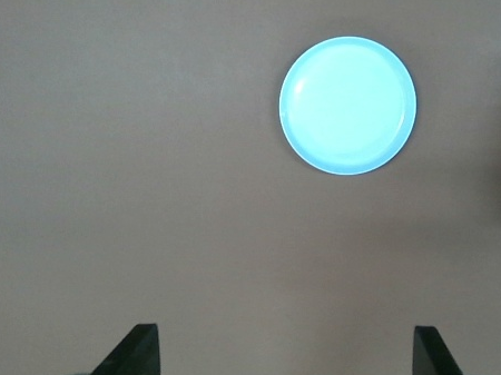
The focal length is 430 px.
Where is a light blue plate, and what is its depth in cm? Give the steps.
Pixel: (347, 96)
Endpoints: (347, 37), (347, 174)
Apparent span = 174 - 37 = 137 px
True span ≈ 18.5 cm
Depth = focal length × true span / apparent span = 430 × 18.5 / 137 = 58.1 cm
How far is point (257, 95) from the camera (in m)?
0.607
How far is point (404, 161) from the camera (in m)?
0.618
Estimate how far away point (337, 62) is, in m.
0.584
